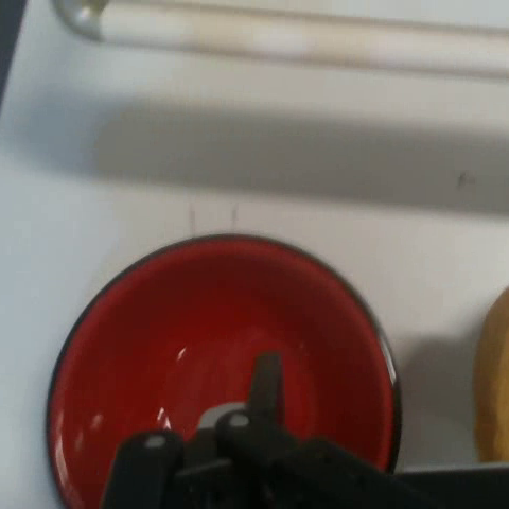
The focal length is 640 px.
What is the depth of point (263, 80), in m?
0.379
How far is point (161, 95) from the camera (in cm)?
37.7
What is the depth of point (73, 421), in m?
0.307
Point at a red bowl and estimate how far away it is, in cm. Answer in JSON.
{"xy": [217, 361], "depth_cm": 33.9}
